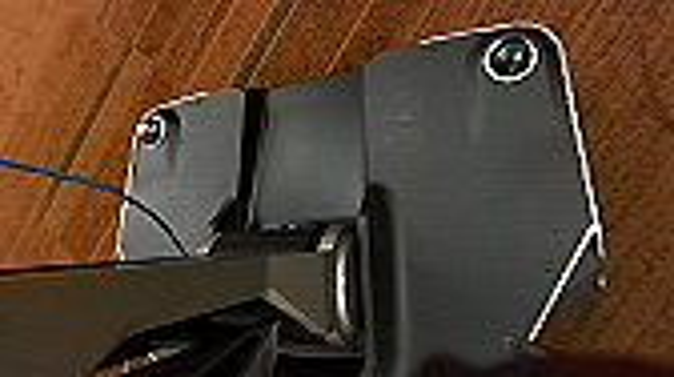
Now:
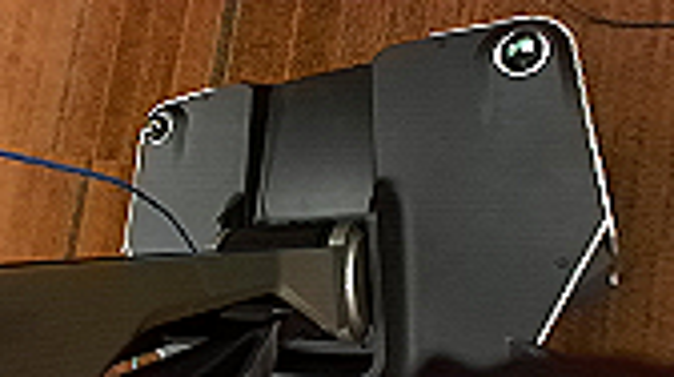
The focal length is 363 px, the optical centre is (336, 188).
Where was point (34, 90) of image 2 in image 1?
out of view
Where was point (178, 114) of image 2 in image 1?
moved
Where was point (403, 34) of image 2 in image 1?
hidden
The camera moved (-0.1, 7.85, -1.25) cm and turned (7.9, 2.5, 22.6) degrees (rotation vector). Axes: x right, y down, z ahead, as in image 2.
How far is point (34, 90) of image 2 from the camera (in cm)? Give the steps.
Match in image 1: out of view, so can't triangulate
Depth ≈ 115.8 cm
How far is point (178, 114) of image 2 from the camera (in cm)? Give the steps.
Match in image 1: it moved, so can't triangulate
Depth ≈ 59.9 cm
